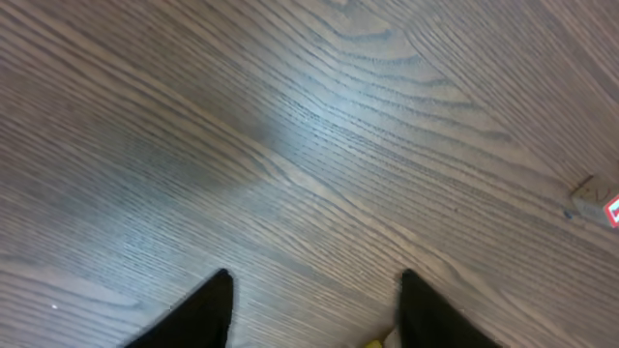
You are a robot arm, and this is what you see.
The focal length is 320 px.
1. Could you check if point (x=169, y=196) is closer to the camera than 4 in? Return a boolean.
False
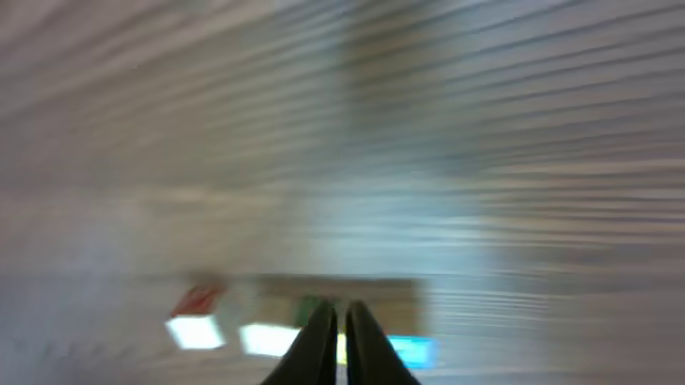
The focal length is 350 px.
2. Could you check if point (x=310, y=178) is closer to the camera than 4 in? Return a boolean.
False
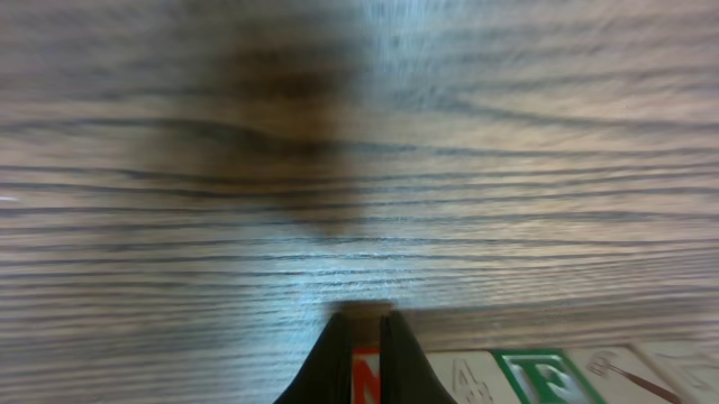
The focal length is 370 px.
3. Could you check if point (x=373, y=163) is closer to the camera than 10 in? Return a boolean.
True
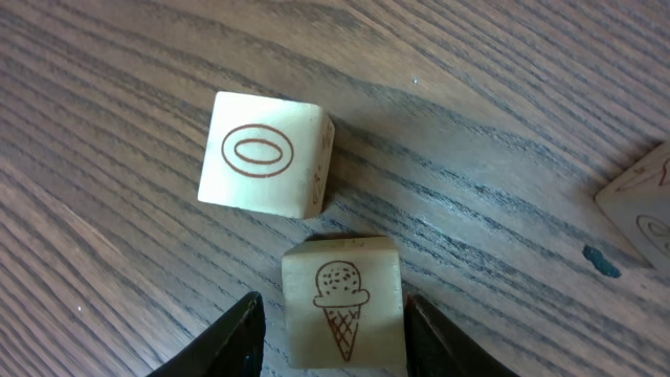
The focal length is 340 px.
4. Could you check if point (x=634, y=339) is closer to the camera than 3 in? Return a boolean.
False
